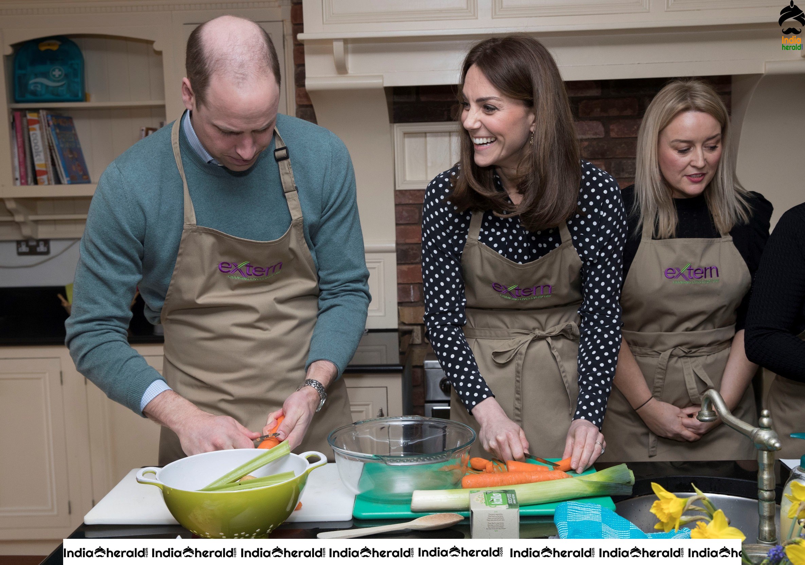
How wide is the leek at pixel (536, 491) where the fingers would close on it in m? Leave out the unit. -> 0.04
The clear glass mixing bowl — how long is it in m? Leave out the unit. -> 0.24
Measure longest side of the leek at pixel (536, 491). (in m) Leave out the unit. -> 0.41
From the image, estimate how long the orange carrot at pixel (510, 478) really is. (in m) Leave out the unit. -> 0.20
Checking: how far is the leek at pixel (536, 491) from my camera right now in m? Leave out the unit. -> 1.92
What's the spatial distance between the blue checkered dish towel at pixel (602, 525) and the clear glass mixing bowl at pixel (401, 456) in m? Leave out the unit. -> 0.39
